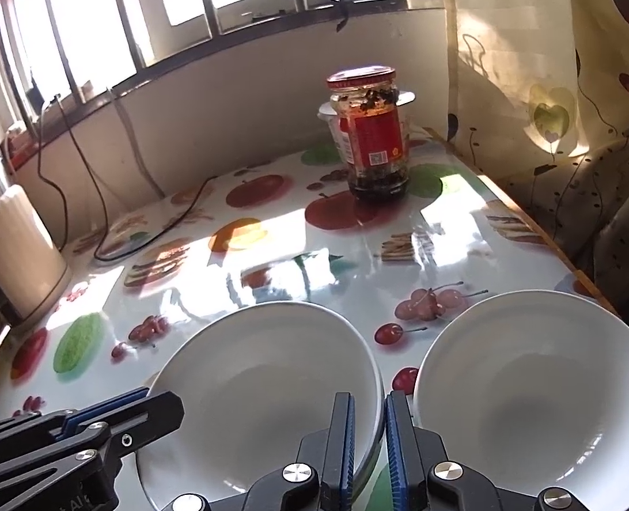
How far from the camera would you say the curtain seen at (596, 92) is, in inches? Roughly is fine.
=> Somewhere near 13 in.
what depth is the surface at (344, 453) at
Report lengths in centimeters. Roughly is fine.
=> Depth: 8 cm.
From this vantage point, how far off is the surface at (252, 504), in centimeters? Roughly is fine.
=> About 6 cm from the camera.
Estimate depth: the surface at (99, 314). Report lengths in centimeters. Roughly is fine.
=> Its depth is about 34 cm.
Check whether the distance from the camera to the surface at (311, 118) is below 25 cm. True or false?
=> False.
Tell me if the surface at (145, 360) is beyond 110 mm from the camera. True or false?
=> True.
